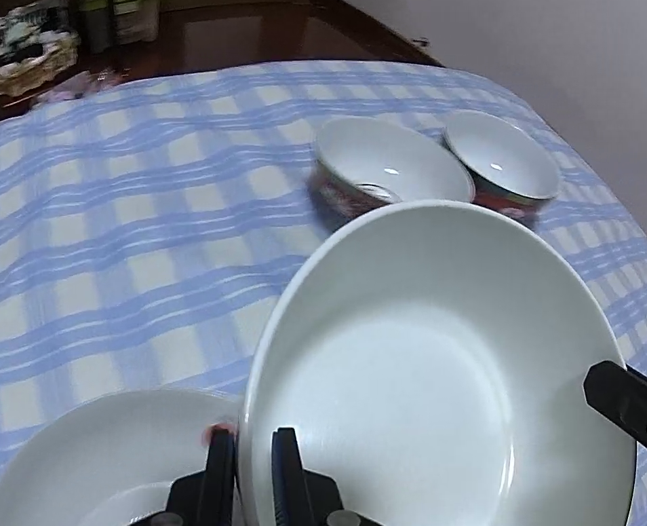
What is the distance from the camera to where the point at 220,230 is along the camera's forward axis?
0.275 meters

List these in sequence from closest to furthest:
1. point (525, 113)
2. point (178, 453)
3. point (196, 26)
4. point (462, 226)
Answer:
point (462, 226), point (178, 453), point (525, 113), point (196, 26)

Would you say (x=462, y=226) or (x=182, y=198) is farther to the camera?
(x=182, y=198)

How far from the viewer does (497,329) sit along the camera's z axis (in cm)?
16.8

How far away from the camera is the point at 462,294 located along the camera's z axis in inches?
6.53

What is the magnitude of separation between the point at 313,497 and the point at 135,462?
0.434ft

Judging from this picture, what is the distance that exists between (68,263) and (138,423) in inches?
5.12

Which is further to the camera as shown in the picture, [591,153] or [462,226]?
[591,153]

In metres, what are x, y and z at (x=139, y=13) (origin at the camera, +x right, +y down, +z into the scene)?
(-0.603, -0.940, 1.220)

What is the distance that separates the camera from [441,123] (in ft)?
1.385

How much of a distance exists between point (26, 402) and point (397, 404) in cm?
19.7

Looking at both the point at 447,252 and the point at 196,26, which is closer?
the point at 447,252

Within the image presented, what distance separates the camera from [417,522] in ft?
0.444

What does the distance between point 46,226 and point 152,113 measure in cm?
14.7

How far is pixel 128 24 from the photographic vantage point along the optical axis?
1.223m

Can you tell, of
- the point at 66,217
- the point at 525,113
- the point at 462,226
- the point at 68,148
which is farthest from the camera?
the point at 525,113

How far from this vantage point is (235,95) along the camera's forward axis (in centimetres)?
37.8

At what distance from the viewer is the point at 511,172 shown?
0.357 metres

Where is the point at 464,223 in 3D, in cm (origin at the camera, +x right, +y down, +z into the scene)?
(5.2, -1.6, 14.8)

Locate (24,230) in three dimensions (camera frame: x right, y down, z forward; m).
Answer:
(-0.211, -0.033, 0.246)

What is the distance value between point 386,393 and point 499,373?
55mm

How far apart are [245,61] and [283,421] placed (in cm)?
151.4

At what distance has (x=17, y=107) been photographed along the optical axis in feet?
2.905
